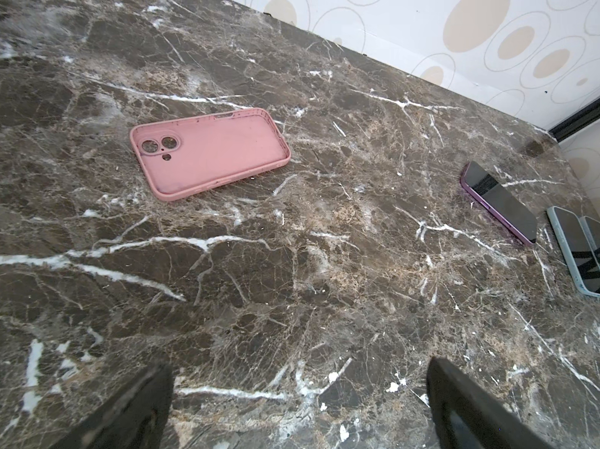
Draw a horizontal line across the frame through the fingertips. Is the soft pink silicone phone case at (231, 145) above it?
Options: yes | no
yes
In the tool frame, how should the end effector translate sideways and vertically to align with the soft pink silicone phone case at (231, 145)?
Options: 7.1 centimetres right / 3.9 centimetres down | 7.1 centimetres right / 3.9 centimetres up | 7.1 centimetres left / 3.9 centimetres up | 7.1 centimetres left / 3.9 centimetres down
7.1 centimetres left / 3.9 centimetres up
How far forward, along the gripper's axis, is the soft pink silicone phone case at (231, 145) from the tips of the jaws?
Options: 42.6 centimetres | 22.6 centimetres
22.6 centimetres
